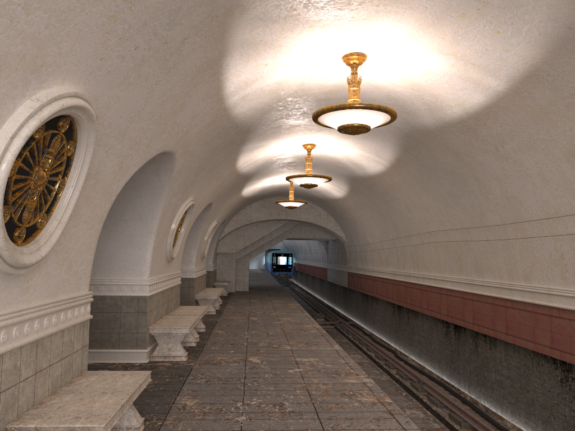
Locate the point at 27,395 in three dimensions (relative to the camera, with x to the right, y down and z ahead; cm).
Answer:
(-180, 125, 345)

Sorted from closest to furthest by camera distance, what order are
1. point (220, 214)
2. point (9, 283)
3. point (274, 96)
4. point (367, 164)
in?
point (9, 283), point (274, 96), point (367, 164), point (220, 214)

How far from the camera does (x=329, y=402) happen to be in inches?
215

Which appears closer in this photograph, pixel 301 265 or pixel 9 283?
pixel 9 283

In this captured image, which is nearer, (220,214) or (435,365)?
(435,365)

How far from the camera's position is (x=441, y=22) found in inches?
196

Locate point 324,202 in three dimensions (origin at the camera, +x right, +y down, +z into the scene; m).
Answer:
(1.38, -0.50, 18.72)

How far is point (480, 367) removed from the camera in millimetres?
9002

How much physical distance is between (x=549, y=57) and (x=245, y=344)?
6.56 metres

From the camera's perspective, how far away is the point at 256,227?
21.0 meters

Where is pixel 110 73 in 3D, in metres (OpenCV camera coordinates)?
(-1.23, -0.99, 3.46)

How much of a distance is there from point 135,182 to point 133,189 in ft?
0.51

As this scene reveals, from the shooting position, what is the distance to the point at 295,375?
6670 mm

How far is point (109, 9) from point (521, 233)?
21.1 ft

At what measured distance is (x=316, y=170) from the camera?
544 inches

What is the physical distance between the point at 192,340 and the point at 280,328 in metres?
2.73

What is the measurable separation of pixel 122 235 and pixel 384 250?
30.6 feet

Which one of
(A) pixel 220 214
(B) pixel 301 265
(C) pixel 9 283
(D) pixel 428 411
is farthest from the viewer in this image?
(B) pixel 301 265

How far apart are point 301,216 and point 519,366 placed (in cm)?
1316

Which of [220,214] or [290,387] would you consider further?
[220,214]

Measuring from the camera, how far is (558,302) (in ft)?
21.5

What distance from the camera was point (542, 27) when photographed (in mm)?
4478

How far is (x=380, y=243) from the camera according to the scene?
15248mm
